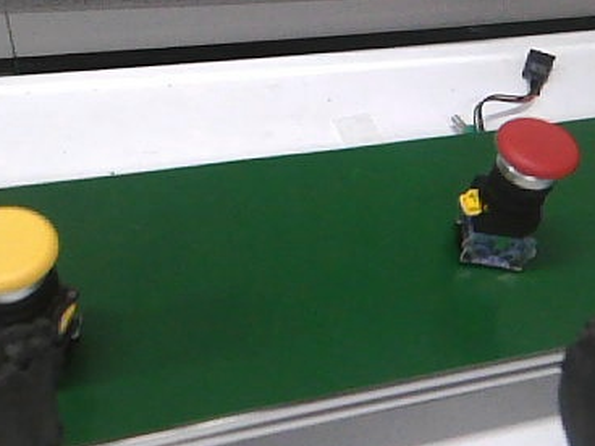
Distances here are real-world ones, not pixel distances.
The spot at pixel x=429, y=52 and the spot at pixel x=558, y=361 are 12.9 in apart.
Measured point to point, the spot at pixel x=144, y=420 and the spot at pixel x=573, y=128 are 12.1 in apart.
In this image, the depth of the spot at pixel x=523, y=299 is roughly 15.3 in.
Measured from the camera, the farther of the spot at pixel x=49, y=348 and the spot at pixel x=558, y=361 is the spot at pixel x=558, y=361.
